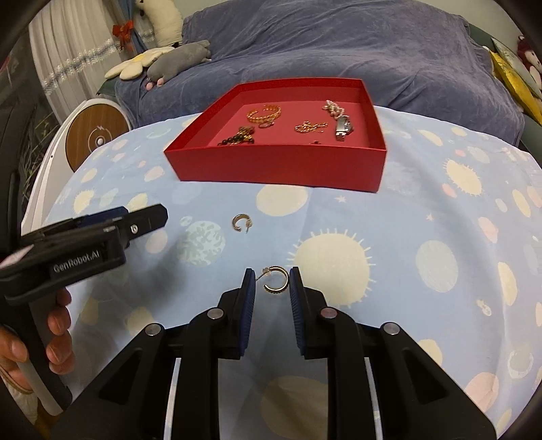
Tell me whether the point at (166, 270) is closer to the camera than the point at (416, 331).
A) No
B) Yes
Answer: A
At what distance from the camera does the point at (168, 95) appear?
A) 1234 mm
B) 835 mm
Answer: B
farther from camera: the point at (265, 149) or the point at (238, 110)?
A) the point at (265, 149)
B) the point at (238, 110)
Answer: B
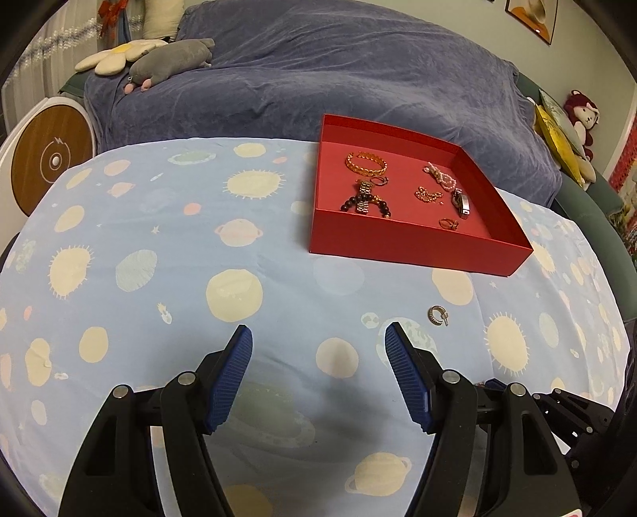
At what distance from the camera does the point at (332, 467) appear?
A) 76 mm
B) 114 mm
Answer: B
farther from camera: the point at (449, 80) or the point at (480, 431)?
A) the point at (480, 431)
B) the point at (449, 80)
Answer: B
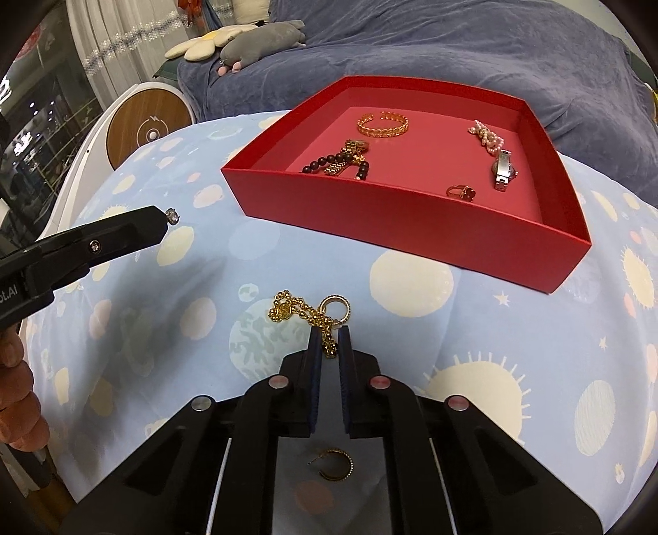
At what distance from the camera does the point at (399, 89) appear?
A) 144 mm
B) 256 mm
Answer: B
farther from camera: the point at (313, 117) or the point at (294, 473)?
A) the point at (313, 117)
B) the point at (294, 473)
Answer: A
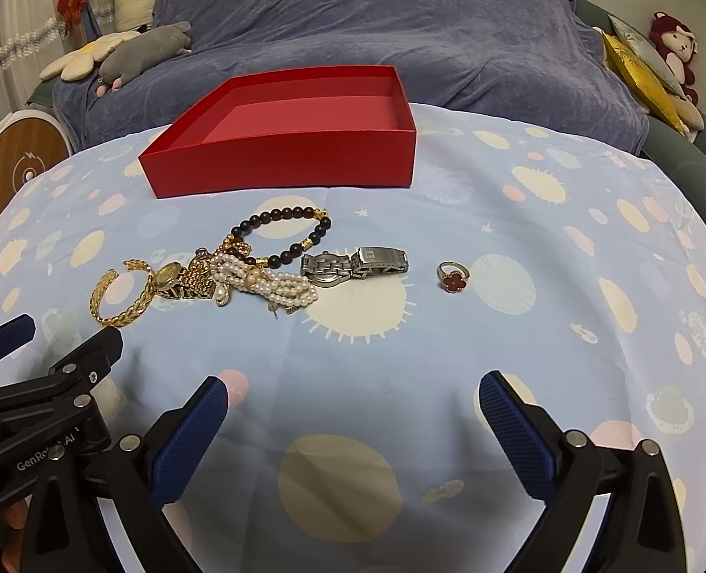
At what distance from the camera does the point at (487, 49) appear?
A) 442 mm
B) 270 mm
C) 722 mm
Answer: C
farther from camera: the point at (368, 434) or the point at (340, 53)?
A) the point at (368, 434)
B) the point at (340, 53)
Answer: B
